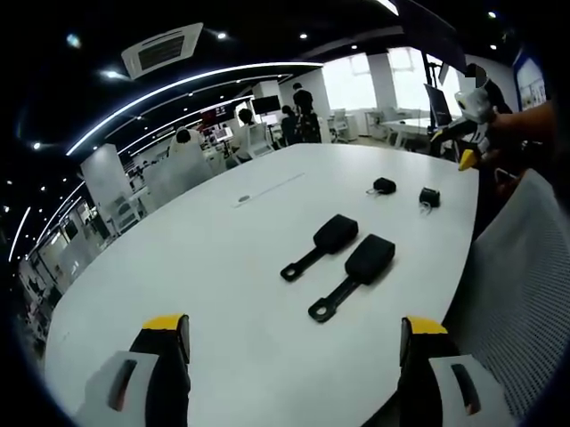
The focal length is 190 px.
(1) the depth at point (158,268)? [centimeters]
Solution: Roughly 39.2 cm.
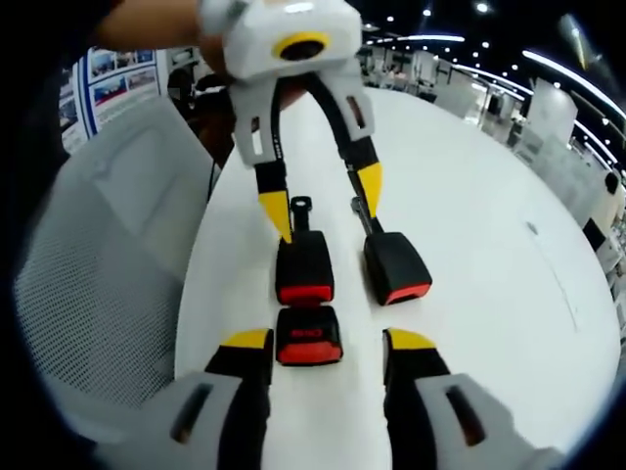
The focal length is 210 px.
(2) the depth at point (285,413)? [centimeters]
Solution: Roughly 11.8 cm.
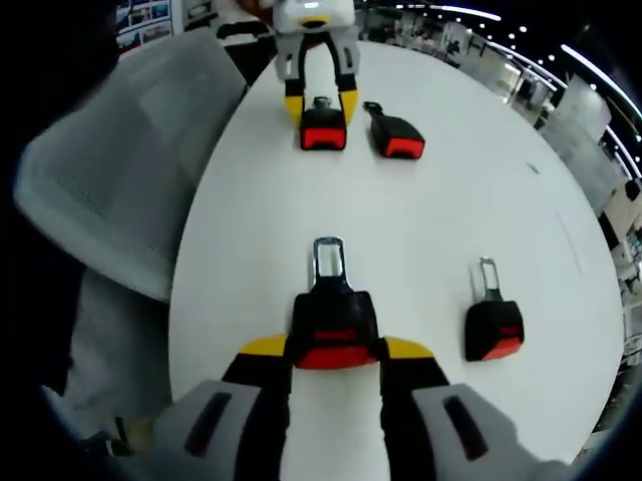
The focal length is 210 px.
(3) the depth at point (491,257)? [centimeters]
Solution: Roughly 16.8 cm.
